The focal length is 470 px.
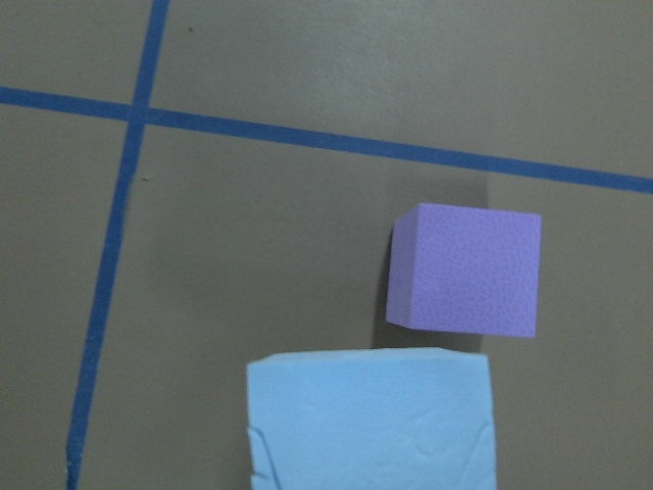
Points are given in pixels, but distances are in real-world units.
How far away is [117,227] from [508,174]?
23.2 centimetres

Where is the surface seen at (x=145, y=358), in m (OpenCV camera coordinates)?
(-0.101, 0.065, 0.263)

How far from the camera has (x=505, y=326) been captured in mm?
218

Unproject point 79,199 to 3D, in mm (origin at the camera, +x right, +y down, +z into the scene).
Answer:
(-141, -25, 268)

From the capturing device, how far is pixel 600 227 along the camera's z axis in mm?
286

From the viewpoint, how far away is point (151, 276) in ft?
0.88

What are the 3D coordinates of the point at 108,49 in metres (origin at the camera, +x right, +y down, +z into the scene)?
(-0.128, -0.114, 0.275)

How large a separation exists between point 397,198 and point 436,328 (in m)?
0.09

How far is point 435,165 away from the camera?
28.3cm

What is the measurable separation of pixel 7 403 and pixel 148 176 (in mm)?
147

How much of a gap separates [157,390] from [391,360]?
0.15 metres

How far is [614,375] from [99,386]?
0.977ft

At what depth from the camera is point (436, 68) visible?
11.33 inches

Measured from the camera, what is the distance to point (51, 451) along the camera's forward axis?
256mm

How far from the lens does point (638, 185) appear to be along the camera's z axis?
0.951 ft

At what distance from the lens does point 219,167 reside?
10.82 inches

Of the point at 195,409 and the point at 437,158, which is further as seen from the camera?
the point at 437,158

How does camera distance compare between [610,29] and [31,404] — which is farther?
[610,29]

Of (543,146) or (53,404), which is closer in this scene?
(53,404)

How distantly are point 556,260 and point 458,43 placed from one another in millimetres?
146

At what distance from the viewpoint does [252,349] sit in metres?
0.27
